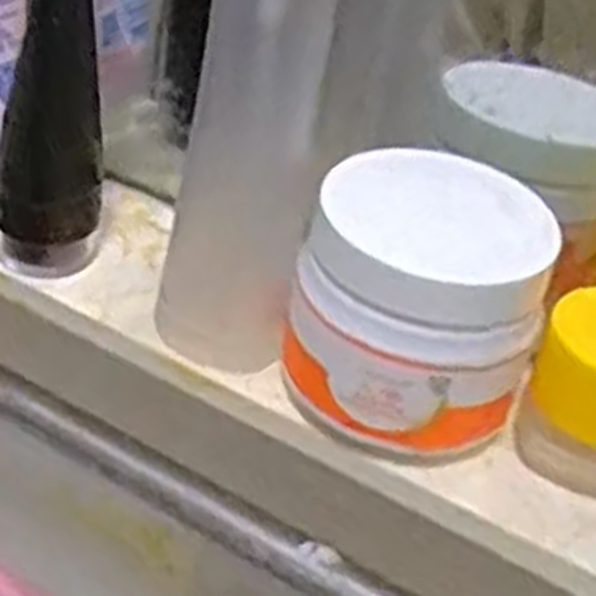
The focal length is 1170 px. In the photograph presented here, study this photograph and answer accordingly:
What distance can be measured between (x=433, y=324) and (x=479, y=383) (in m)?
0.026

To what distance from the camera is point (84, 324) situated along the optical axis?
39.6 cm

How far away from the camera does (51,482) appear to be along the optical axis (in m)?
0.733

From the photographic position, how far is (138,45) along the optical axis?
1.632ft

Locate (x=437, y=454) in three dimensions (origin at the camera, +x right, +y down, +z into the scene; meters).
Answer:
(0.040, 0.046, 0.363)

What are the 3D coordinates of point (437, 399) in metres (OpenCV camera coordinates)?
(0.039, 0.028, 0.347)

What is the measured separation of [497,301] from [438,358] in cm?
2.3

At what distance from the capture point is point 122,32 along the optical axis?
0.486 metres

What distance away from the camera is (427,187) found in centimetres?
35.6

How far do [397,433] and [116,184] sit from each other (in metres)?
0.161

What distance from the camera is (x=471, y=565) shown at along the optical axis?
51.0cm

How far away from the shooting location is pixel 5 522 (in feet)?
2.434

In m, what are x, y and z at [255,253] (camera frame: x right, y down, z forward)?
(-0.015, -0.015, 0.397)

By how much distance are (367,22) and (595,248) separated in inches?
19.54

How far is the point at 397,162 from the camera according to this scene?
0.368 meters

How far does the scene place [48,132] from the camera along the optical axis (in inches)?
15.27
